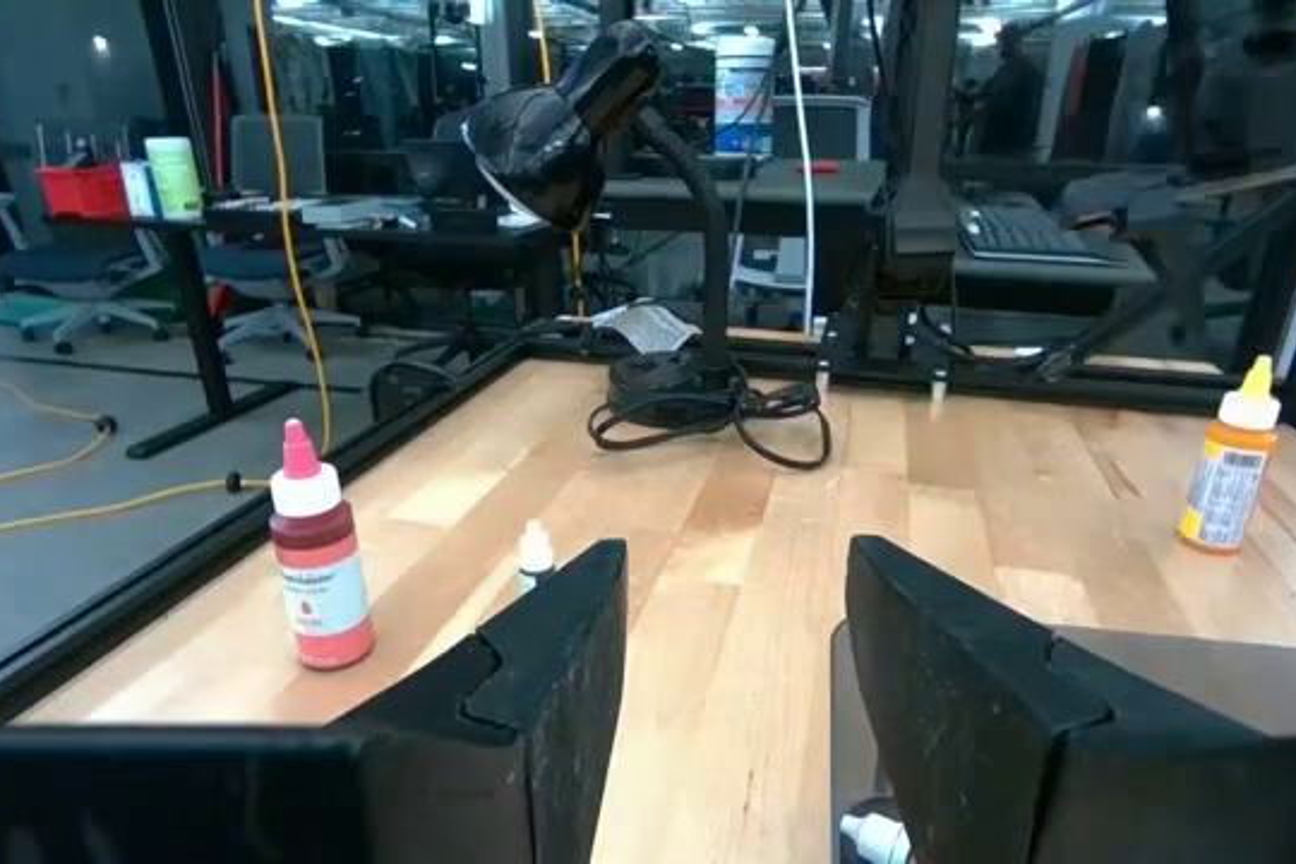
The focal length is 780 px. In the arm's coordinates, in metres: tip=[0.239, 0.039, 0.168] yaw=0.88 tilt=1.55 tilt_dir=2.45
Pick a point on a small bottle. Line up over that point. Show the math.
Small bottle: pixel (313, 536)
Where the gripper would land: below the picture
Error right in the picture ≈ -0.167 m
Error up in the picture ≈ 0.206 m
Picture right, in the arm's axes = (cos(yaw), sin(yaw)) = (cos(0.88), sin(0.88)) = (0.637, 0.771)
Picture up, in the arm's axes = (-sin(yaw), cos(yaw)) = (-0.771, 0.637)
Move = error right × picture right + error up × picture up = -0.167 × (0.637, 0.771) + 0.206 × (-0.771, 0.637) = (-0.265, 0.002) m
Goal = tip + move = (0.239, 0.039) + (-0.265, 0.002) = (-0.026, 0.041) m
Distance to move = √((-0.265)² + 0.002²) = 0.265 m
Already lined up (within 0.02 m)? 0.265 ≥ 0.02, so no
